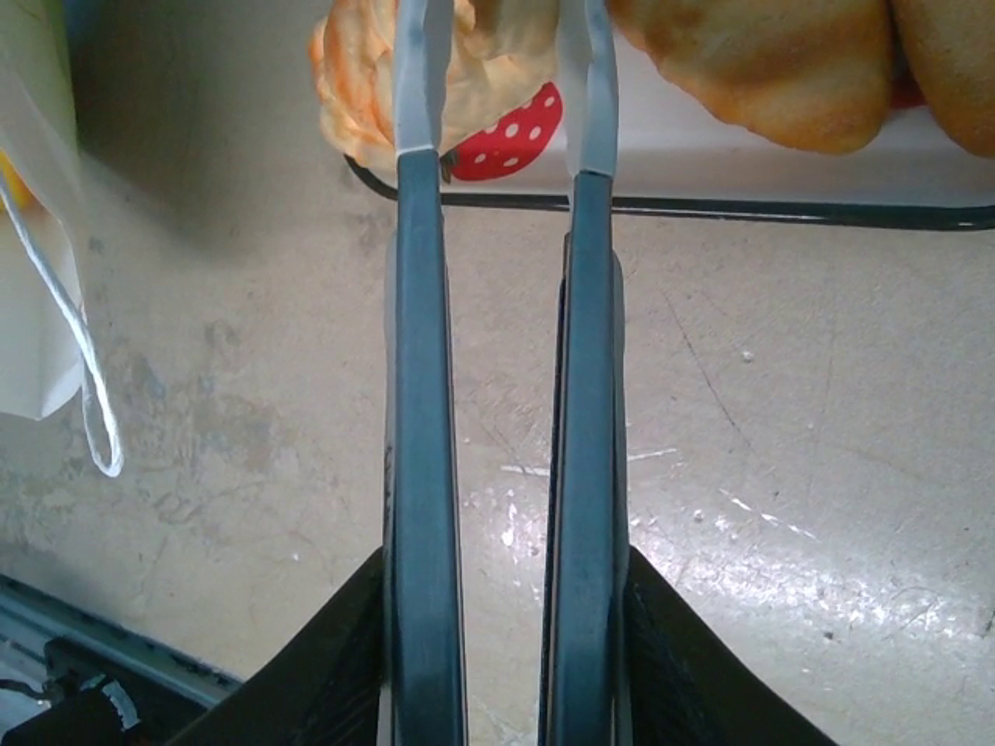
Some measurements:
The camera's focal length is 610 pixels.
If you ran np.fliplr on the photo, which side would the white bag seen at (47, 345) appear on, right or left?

right

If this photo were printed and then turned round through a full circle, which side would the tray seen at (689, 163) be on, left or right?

right

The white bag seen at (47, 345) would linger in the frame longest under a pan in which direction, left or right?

left

